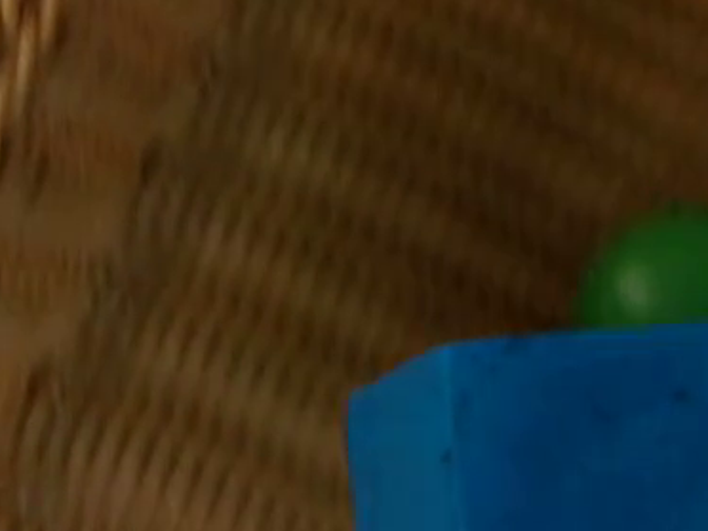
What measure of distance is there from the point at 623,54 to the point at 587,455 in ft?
0.555

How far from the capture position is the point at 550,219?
25.6 cm

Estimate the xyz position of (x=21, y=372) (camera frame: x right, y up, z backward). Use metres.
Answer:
(-0.065, -0.021, -0.221)

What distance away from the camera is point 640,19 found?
267 millimetres

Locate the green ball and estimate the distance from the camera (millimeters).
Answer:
(684,273), 228 millimeters

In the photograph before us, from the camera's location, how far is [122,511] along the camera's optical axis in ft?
0.758

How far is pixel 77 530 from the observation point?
23.0 centimetres

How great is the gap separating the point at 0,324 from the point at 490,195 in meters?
0.108

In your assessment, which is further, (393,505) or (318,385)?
(318,385)

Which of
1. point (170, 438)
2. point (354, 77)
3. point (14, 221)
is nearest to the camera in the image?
point (14, 221)

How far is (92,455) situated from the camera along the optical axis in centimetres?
23.3

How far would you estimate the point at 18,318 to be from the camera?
0.702ft

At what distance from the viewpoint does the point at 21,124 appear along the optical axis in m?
0.196

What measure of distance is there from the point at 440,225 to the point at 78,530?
0.100 m

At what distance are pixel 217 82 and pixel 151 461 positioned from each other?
0.082 metres

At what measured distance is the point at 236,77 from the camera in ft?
0.827

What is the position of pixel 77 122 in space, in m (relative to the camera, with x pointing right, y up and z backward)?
(-0.050, 0.026, -0.210)

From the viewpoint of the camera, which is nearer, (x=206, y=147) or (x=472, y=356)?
(x=472, y=356)
